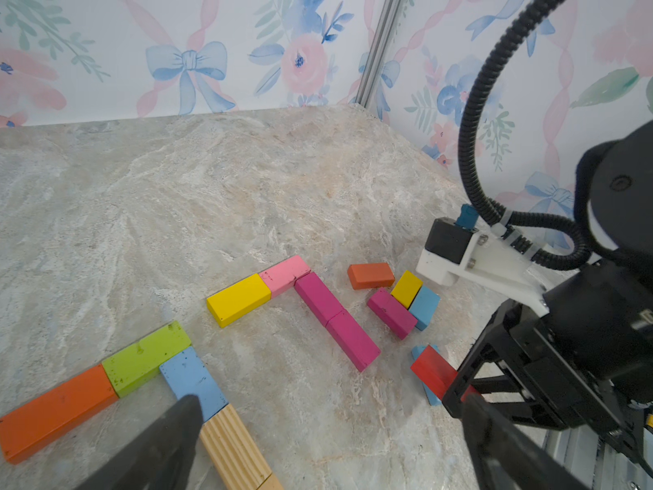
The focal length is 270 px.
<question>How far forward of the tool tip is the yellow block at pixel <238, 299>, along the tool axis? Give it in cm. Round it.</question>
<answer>approximately 17 cm</answer>
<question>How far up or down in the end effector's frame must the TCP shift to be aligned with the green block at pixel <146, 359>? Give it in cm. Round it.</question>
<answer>9 cm down</answer>
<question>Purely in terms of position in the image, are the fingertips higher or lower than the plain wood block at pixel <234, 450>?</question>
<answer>higher</answer>
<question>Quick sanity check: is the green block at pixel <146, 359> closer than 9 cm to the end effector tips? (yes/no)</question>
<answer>no</answer>
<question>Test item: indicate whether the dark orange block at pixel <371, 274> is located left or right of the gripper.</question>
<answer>right</answer>
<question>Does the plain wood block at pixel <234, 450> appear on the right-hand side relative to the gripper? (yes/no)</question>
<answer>no</answer>
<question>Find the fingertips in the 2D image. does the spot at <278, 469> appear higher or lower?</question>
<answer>lower</answer>
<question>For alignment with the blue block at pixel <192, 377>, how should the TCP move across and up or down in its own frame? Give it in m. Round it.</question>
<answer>0.12 m to the left, 0.10 m down</answer>
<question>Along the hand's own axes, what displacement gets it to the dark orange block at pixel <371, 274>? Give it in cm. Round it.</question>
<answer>5 cm to the right, 10 cm down, 24 cm forward</answer>
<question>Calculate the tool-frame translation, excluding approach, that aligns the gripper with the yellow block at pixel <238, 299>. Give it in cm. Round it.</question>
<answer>10 cm to the left, 8 cm down</answer>
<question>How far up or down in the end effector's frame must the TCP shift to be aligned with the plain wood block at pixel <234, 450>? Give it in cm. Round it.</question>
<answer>13 cm down</answer>
